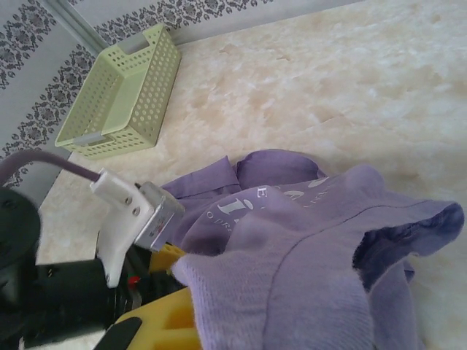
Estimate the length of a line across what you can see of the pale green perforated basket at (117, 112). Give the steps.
Physical size ≈ 31.9 cm
Edge pixels: (97, 158), (162, 25)
Size in the image = sqrt((162 - 97)^2 + (158 - 25)^2) = 148 px
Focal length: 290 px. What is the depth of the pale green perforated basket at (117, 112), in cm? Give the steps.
Depth = focal length * physical size / size in the image = 290 * 31.9 / 148 = 62.5 cm
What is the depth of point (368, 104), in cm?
39.0
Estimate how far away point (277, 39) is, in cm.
54.8
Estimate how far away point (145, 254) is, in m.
0.24
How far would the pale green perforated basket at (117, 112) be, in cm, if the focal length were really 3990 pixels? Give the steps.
Depth = focal length * physical size / size in the image = 3990 * 31.9 / 148 = 860.0 cm
